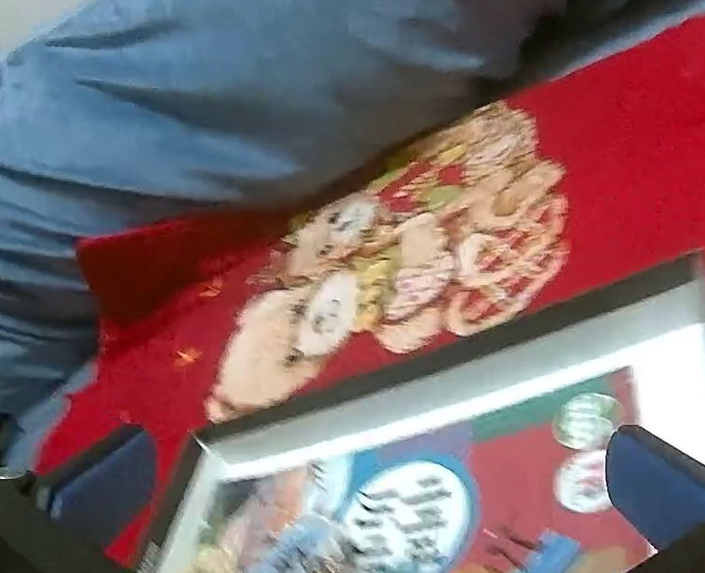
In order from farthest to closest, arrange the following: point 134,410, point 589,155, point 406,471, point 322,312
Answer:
point 134,410 → point 322,312 → point 589,155 → point 406,471

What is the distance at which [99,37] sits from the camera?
2.116ft

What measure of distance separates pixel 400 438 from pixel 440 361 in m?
0.048

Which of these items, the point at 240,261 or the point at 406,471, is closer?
the point at 406,471

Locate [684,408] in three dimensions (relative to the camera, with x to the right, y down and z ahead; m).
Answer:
(0.139, 0.053, 0.267)

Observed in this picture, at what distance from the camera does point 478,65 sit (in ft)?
1.998

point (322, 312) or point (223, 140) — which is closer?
point (322, 312)

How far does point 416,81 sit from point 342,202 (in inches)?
5.50

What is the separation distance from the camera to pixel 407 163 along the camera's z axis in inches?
25.41

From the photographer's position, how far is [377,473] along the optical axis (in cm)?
35.4

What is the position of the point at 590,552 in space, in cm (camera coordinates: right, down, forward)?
(9.1, 10.3, 24.4)

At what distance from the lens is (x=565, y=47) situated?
0.646 m

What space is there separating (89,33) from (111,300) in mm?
280

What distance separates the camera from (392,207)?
59.2 cm

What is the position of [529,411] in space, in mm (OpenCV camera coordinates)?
(84, 60, 320)

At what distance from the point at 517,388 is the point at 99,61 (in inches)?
20.86

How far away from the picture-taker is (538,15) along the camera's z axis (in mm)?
604

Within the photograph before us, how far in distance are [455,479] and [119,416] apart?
371 millimetres

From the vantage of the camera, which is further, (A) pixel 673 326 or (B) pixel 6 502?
(A) pixel 673 326

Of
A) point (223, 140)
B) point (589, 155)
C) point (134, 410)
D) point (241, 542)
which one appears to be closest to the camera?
point (241, 542)

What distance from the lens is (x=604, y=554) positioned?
0.783ft

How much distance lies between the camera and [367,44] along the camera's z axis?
56.3 centimetres

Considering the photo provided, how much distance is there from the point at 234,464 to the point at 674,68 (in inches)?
17.26
